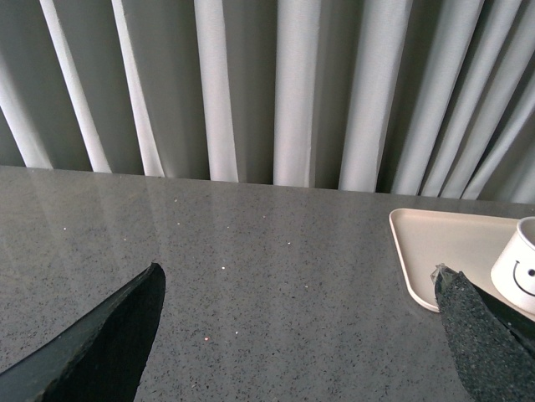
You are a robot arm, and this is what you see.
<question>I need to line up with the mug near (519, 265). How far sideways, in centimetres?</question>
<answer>About 29.1 cm to the right, I think.</answer>
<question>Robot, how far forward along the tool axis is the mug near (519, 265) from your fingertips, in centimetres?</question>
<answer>It's 22.6 cm.</answer>
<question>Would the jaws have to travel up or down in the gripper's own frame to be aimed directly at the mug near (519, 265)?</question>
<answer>Shift down.</answer>
